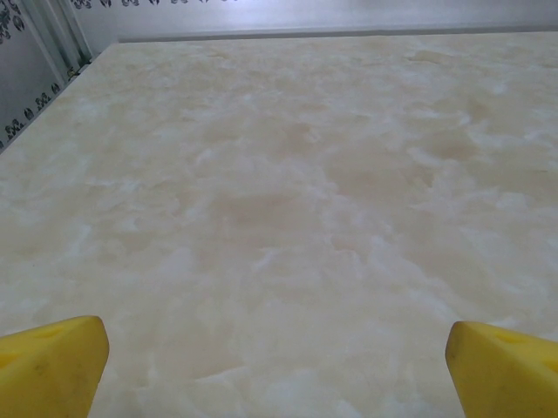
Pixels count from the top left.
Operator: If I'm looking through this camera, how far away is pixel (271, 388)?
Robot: 5.7 inches
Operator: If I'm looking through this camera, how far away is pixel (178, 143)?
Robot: 10.6 inches
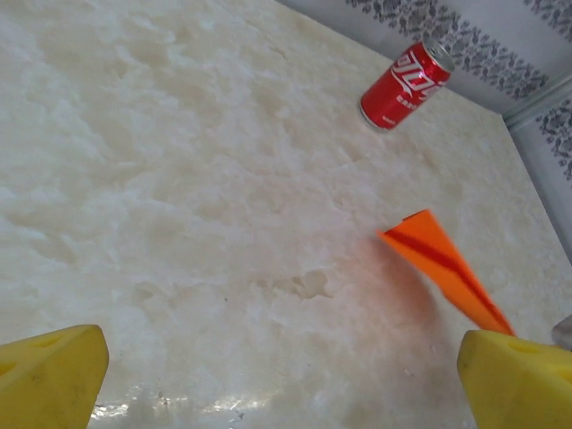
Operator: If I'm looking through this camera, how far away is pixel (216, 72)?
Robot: 15.2 inches
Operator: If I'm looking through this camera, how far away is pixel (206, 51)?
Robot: 15.5 inches
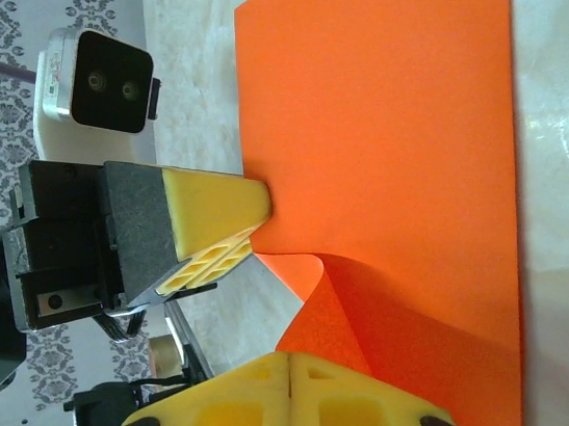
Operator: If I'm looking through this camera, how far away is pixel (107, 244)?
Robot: 7.0 inches
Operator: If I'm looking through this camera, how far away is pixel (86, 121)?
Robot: 7.5 inches
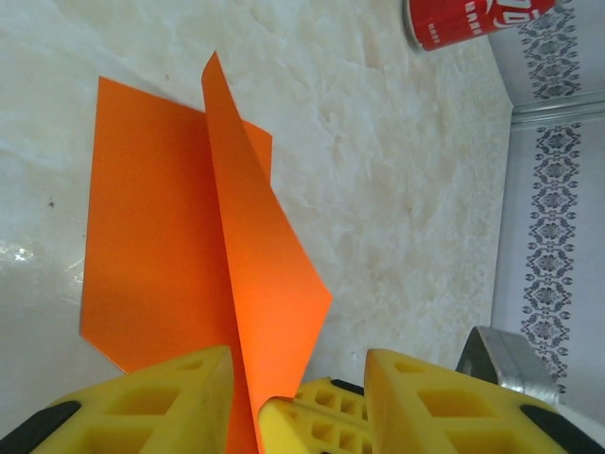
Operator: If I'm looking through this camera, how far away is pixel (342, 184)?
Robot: 10.8 inches
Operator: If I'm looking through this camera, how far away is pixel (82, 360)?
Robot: 5.6 inches
